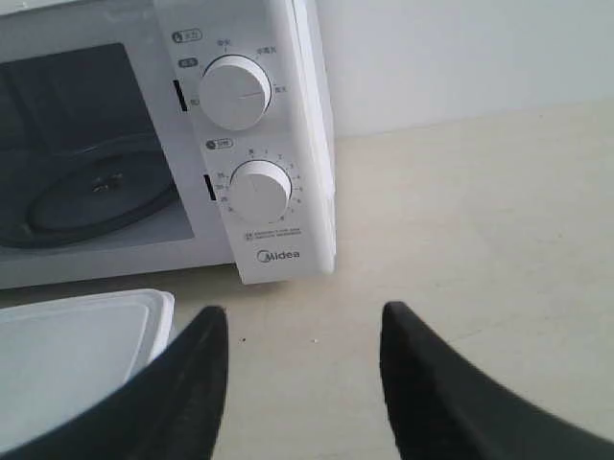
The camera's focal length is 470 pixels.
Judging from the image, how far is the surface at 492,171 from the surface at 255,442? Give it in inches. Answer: Around 15.0 in.
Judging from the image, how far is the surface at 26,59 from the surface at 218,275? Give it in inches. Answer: Around 9.2 in.
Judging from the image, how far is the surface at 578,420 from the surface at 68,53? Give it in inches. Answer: Around 15.9 in.
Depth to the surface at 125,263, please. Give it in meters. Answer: Looks like 0.433 m.
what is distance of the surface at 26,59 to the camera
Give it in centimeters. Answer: Around 34.0 cm.
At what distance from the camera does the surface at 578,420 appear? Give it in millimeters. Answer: 275 mm from the camera.
